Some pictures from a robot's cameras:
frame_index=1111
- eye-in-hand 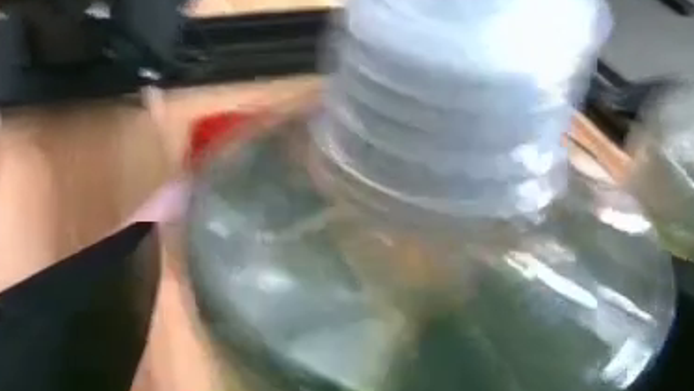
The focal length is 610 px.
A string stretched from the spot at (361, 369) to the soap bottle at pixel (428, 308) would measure 1.1 centimeters.
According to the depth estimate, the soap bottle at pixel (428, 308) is 7.5 centimeters from the camera.
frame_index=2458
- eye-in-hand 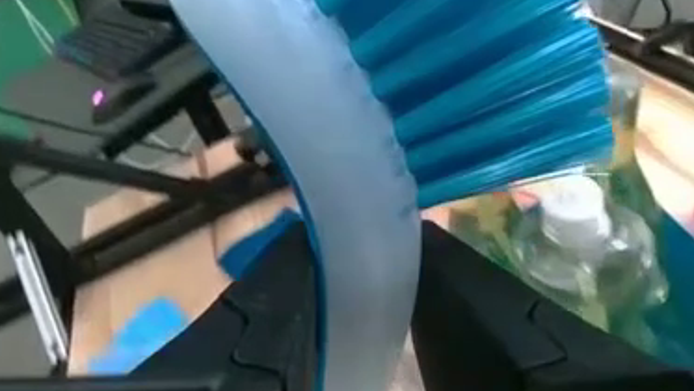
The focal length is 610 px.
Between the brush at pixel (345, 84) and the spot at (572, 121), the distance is 3.2 centimeters.
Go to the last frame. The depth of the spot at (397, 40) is 7.5 centimeters.
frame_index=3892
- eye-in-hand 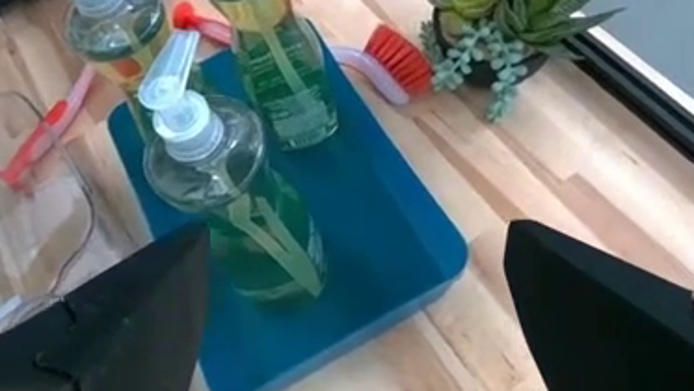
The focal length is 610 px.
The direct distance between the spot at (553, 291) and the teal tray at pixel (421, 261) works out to 36.6 centimeters.
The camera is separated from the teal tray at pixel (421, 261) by 45.5 centimeters.
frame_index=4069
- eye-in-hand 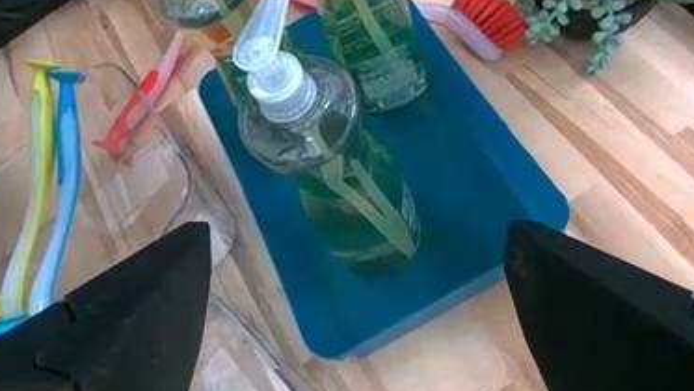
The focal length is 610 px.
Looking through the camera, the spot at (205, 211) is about 51.5 centimeters away.
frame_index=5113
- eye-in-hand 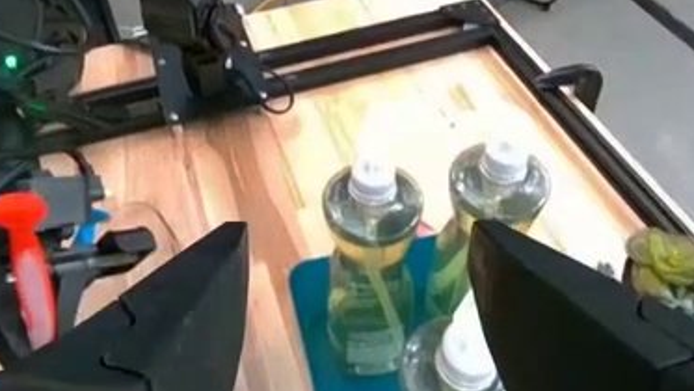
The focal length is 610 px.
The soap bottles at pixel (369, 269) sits 39.4 centimeters from the camera.
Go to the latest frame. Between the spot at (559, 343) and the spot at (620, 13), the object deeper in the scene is the spot at (620, 13).
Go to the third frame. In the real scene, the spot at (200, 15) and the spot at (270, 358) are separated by 33.5 centimeters, point to point.
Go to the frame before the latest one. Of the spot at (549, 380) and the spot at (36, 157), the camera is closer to the spot at (549, 380).
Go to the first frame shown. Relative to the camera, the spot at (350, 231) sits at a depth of 7.9 centimeters.
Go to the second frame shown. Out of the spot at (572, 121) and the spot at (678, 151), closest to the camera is the spot at (572, 121).
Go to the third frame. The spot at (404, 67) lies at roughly 49.1 centimeters from the camera.
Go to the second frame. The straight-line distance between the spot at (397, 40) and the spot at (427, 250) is 3.3 centimeters.
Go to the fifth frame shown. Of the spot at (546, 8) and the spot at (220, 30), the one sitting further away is the spot at (546, 8).
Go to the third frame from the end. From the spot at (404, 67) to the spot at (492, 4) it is 8.6 centimeters.
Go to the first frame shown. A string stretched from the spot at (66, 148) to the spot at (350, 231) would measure 35.0 centimeters.
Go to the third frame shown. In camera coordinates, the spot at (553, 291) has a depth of 9.2 centimeters.
